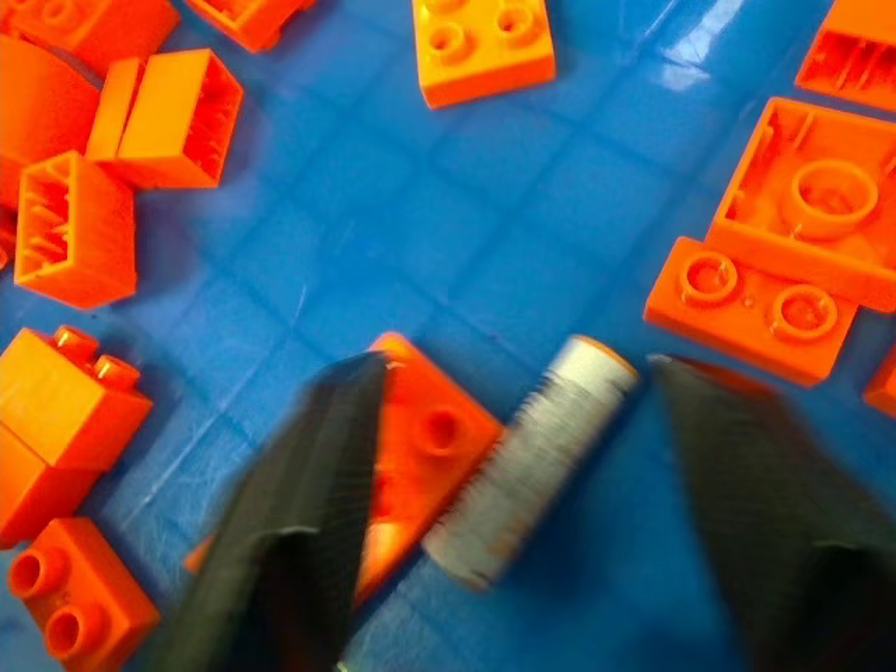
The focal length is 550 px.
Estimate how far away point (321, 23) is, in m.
0.15
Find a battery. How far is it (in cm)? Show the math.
Position in the image: (528, 458)
Edge pixels: (449, 575), (613, 351)
Size in the image = sqrt((613 - 449)**2 + (575 - 351)**2) = 278 px
Physical size ~ 5.0 cm
Depth = focal length * physical size / size in the image = 550 * 5.0 / 278 = 9.9 cm
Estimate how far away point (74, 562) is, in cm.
11.0
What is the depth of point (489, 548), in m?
0.10
